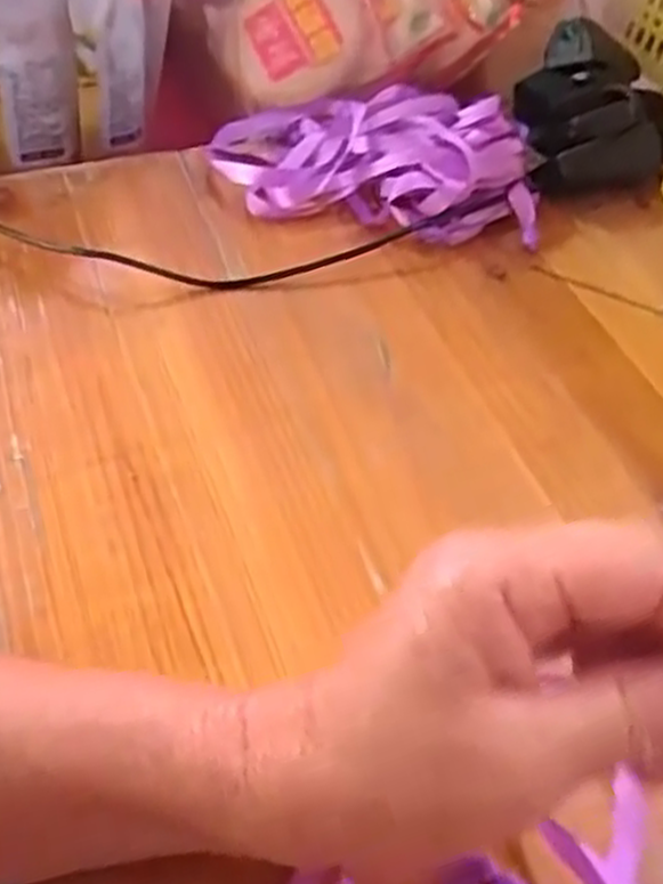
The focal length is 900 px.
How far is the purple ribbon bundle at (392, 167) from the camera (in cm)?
49.2
